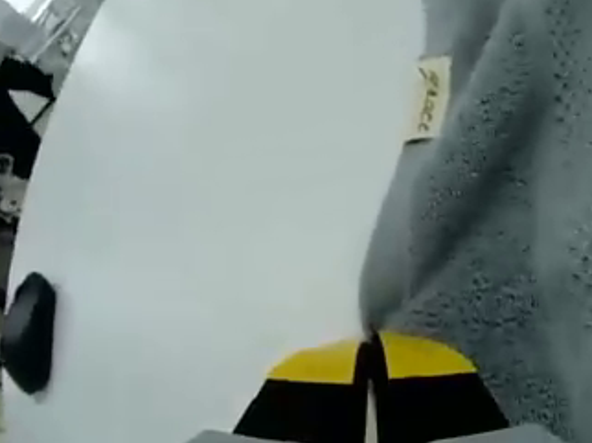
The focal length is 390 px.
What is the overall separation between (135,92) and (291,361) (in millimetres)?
297

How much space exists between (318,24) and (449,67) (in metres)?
0.097

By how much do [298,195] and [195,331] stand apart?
3.14 inches

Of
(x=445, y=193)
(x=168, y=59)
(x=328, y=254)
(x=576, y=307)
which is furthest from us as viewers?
(x=168, y=59)

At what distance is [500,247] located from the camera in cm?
10.8

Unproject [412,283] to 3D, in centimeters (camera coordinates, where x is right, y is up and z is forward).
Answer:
(3.8, -2.1, 12.4)

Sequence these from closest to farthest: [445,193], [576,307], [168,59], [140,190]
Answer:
[576,307], [445,193], [140,190], [168,59]

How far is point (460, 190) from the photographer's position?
0.116m

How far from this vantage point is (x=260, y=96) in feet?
0.680

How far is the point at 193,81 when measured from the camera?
257mm

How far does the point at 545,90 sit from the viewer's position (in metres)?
0.105

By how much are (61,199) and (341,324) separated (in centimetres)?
31.4

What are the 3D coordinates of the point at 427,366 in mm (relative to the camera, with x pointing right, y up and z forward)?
(30, -35, 85)

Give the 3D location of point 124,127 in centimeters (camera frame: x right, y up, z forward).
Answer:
(-14.5, 7.2, 29.6)

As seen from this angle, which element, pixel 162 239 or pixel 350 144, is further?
pixel 162 239

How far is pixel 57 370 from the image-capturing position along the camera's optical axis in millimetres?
239

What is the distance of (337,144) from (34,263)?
33.6 centimetres

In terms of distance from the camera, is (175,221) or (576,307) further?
(175,221)

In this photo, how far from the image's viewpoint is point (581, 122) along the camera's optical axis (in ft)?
0.320

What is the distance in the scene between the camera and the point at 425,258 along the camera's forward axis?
0.401 ft

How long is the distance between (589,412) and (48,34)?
3306 millimetres

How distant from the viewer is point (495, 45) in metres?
0.114

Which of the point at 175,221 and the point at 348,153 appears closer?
the point at 348,153
